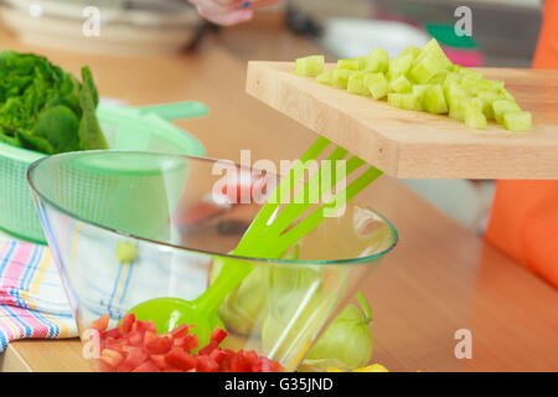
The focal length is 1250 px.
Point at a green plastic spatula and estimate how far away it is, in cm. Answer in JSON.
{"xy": [262, 241], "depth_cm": 83.6}
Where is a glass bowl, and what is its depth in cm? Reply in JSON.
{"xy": [189, 249], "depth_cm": 75.5}
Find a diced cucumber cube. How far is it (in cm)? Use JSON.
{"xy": [427, 70], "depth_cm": 87.6}
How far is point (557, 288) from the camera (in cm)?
117.5
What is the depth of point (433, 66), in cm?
87.8
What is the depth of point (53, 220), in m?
0.806
